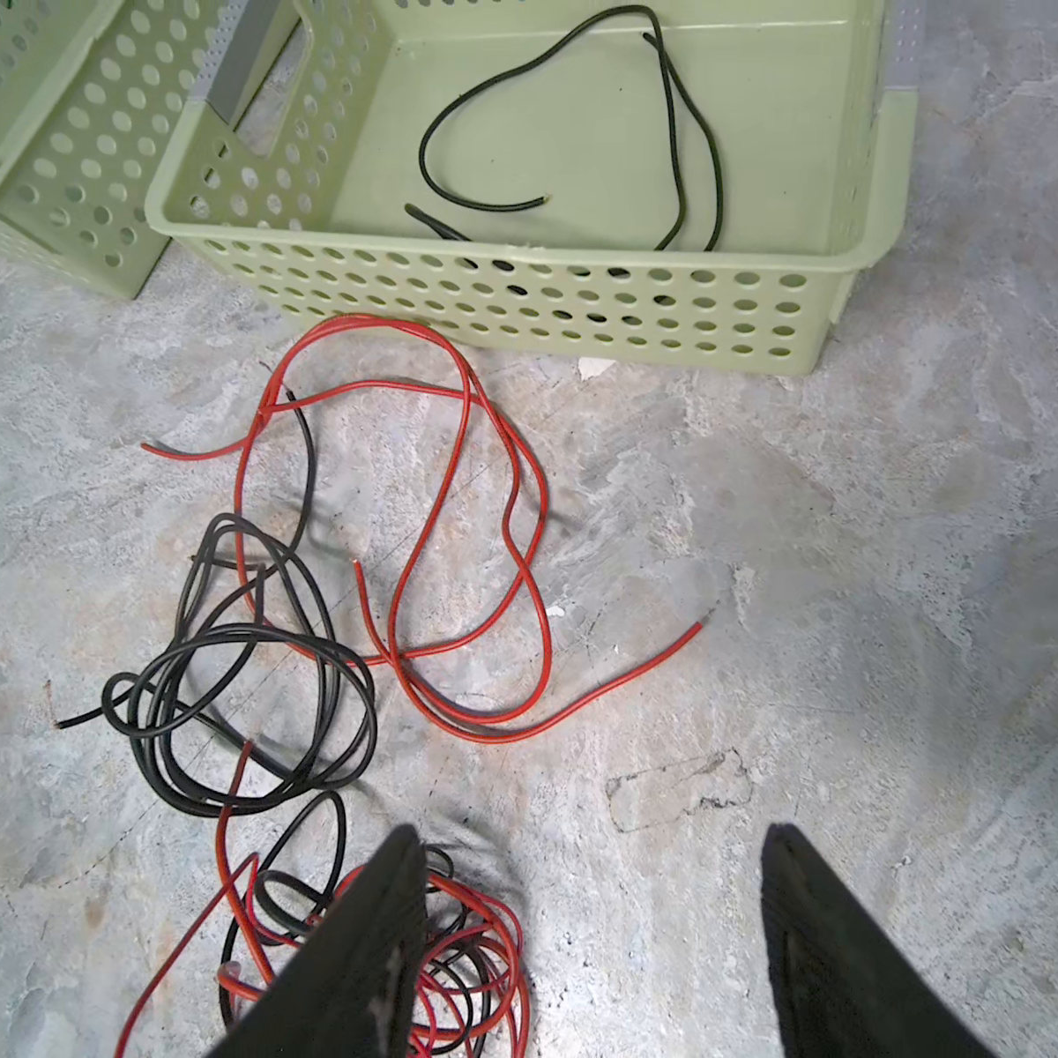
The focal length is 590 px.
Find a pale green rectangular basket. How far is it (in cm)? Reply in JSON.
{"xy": [800, 71], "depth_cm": 30.8}
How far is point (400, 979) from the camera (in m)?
0.085
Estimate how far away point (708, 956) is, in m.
0.215
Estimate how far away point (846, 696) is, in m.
0.230
